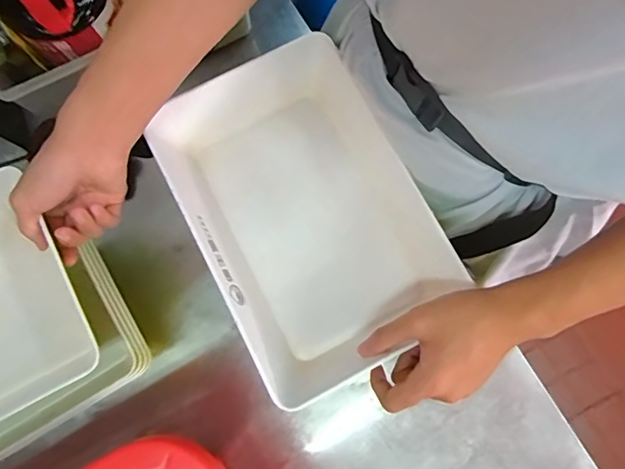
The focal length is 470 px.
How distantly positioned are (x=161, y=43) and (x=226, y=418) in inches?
15.43

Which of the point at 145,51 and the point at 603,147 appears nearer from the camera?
the point at 603,147

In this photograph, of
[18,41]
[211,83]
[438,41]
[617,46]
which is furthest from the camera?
[18,41]

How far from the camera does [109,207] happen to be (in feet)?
1.442

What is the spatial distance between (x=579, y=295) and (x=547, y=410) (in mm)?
249

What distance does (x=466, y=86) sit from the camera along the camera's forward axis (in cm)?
30.6

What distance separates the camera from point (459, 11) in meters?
0.277

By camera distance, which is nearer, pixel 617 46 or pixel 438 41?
pixel 617 46

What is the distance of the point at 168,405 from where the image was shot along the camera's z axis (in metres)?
0.530

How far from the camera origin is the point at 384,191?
1.559 feet

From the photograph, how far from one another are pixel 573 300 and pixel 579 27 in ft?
0.638

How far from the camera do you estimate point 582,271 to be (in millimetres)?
337

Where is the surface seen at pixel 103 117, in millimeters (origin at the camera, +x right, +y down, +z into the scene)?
(-161, -90, 364)

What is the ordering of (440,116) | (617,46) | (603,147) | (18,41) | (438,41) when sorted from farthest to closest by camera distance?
(18,41), (440,116), (438,41), (603,147), (617,46)

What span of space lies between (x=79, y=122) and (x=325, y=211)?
235mm

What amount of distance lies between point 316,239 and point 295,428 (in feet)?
0.714

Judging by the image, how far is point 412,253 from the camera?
0.463 m

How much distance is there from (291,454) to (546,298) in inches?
12.95

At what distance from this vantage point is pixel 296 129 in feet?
1.620

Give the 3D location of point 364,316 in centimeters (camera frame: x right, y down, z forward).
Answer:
(5.2, 8.1, 46.4)

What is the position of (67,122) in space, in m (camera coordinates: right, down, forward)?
(-0.189, -0.086, 0.364)

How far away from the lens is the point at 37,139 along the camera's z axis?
1.818 feet

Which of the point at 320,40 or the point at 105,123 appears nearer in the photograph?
the point at 105,123
